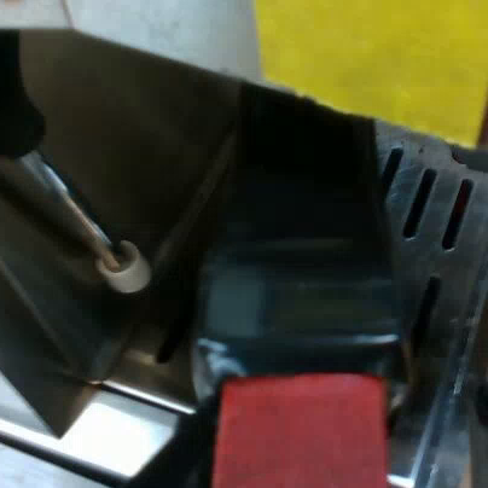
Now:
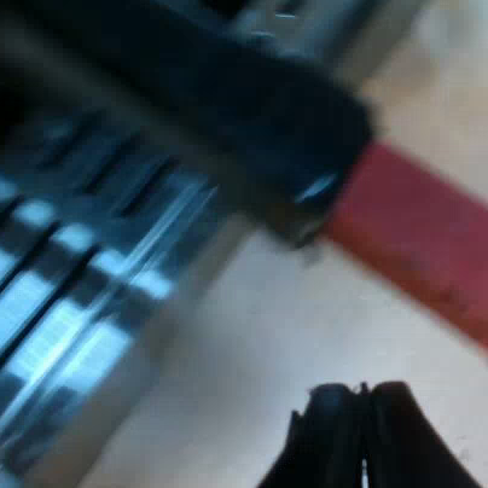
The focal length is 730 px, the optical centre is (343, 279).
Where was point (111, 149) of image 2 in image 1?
[414, 201]
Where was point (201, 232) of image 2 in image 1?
out of view
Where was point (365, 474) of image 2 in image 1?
on the gripper
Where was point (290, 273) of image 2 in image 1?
out of view
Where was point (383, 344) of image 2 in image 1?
out of view
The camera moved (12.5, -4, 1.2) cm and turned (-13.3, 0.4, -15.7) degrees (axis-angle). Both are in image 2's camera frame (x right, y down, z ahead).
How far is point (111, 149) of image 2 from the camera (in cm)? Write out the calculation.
Match in image 1: (414, 201)
Lens distortion: small
Corrected for the turn = (414, 201) rotated by (13.3, -0.4, 15.7) degrees = (456, 48)
Disparity in x = 456 - 111 = 345 px
Pixels from centre = 456 - 343 = 113 px
Depth = (focal length × move right - pixels from centre × move ahead) / disparity = (730 × 12.5 - 113 × 1.2) / 345 = (9125 - 135.6) / 345 = 8989.4 / 345 = 26.1 cm
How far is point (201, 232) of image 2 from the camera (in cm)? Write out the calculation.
Match in image 1: out of view, so can't triangulate
Depth ≈ 26.4 cm
